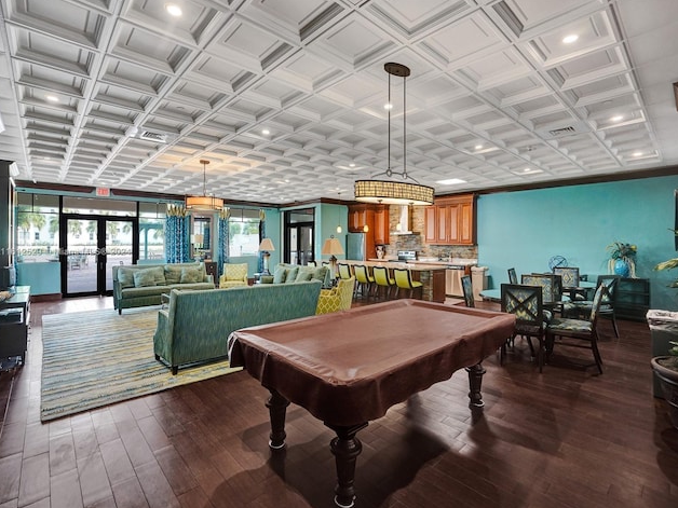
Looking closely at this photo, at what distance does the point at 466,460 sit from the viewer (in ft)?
7.51

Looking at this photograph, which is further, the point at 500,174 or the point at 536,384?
the point at 500,174

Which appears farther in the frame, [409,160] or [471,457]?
[409,160]

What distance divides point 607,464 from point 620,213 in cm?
639

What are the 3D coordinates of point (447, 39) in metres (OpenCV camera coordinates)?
(0.81, -1.60, 2.53)

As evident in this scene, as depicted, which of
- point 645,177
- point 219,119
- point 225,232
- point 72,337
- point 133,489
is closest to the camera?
point 133,489

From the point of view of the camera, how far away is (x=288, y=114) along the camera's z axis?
3.99 metres

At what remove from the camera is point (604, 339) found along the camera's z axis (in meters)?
5.30

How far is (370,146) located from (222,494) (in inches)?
182

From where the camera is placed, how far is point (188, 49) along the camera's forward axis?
103 inches

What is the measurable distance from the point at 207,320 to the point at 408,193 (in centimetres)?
265

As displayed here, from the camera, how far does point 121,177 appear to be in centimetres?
767

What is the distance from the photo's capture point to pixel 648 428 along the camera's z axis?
269 centimetres

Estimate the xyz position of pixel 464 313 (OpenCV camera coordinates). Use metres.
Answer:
(1.21, 0.57, 3.30)

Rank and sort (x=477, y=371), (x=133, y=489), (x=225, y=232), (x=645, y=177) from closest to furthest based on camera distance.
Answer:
(x=133, y=489) → (x=477, y=371) → (x=645, y=177) → (x=225, y=232)

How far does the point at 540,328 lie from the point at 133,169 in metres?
7.56

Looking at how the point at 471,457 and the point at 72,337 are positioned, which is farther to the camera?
the point at 72,337

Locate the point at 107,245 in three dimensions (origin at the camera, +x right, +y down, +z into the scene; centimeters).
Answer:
(-640, -24, 940)

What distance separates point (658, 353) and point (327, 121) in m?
4.15

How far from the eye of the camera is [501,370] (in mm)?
3975

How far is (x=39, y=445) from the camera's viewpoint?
2.44 m

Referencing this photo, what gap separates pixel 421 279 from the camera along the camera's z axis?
7.83 metres

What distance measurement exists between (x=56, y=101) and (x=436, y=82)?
13.0 ft
